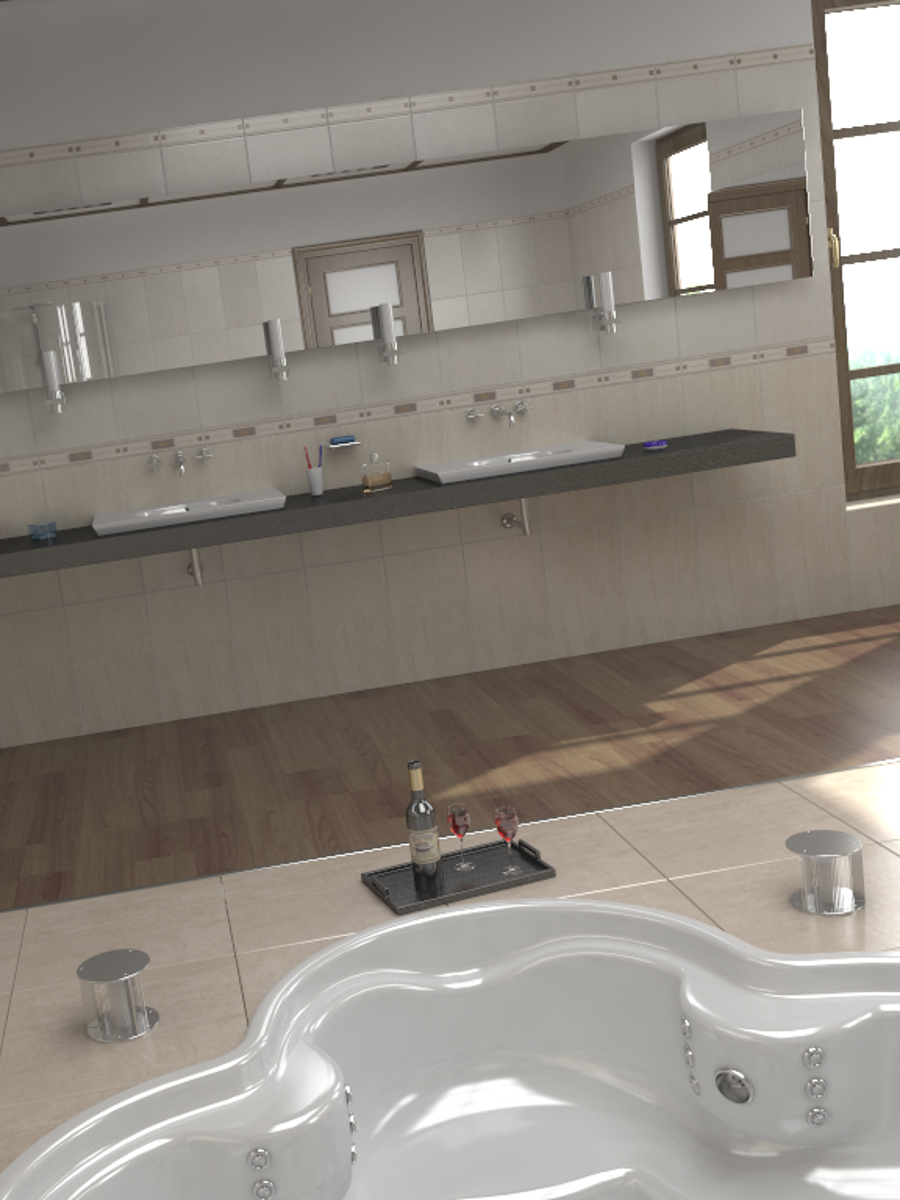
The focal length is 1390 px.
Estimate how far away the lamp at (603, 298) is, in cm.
500.1
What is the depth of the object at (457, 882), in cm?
333.0
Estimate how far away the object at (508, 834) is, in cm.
329.8
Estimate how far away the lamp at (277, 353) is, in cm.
492.0
